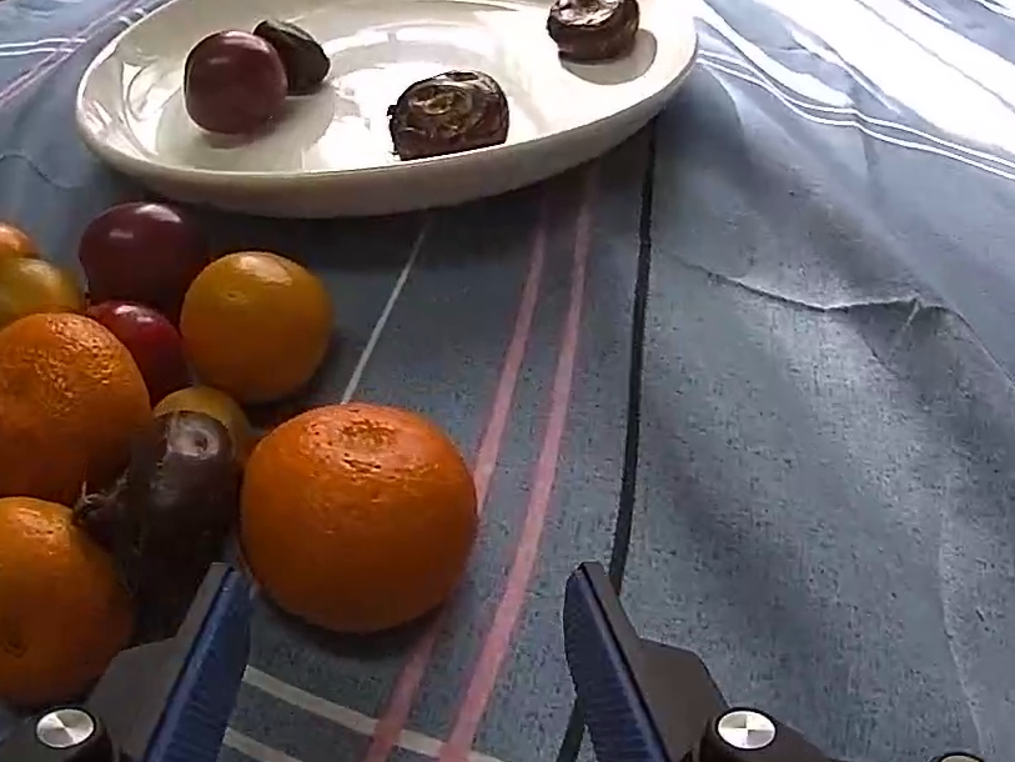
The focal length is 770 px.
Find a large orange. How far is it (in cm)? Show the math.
Location: (357, 512)
Endpoints: (239, 519), (478, 519)
Span in the image = 478 - 239 = 239 px
Actual span ≈ 4.3 cm
Distance from the camera = focal length × actual span / span in the image = 770 × 4.3 / 239 = 13.9 cm
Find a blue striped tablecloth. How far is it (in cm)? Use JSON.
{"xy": [965, 411], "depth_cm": 16.4}
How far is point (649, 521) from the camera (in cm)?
16.1
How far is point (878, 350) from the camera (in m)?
0.18
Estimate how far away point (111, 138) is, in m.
0.26
